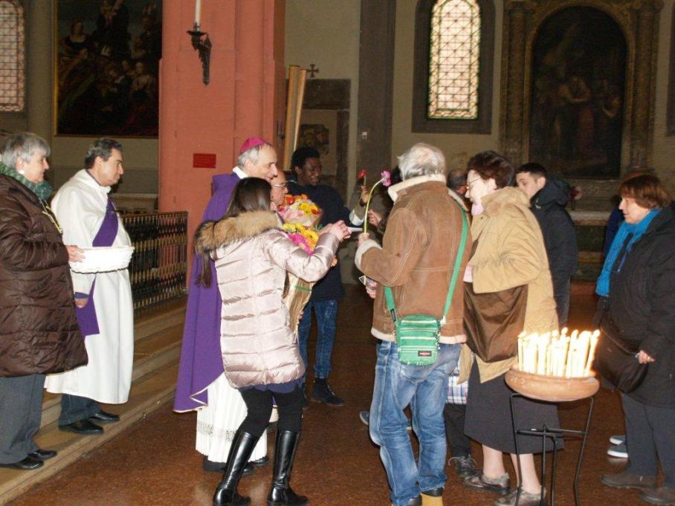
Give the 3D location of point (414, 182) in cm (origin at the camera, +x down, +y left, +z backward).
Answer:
(-32, -35, -362)

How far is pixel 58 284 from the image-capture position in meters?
4.11

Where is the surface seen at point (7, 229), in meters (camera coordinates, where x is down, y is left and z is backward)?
(-0.11, 1.61, -3.87)

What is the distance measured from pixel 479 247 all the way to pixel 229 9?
226 inches

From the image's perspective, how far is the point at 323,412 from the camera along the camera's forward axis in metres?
5.96

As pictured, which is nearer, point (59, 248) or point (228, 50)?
point (59, 248)

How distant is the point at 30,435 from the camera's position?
4.29 meters

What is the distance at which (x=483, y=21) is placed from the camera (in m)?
16.6

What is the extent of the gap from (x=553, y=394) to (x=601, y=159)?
14720 millimetres

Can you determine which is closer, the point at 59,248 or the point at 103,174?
the point at 59,248

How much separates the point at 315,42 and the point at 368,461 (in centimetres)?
1135

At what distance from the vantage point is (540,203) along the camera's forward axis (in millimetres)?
5430

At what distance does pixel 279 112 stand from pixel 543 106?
912 cm

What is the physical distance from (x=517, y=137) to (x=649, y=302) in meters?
12.8

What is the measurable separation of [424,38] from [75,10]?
23.6ft

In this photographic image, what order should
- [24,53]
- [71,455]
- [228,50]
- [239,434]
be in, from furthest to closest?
[24,53] → [228,50] → [71,455] → [239,434]

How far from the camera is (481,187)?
3980 millimetres

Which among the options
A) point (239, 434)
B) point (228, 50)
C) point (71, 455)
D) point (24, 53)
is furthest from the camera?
point (24, 53)

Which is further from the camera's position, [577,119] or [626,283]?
[577,119]

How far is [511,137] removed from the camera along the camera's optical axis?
16531 millimetres

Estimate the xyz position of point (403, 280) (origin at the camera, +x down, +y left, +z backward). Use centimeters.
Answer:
(12, -29, -352)

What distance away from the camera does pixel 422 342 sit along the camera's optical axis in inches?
137

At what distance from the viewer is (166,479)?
4.49 metres
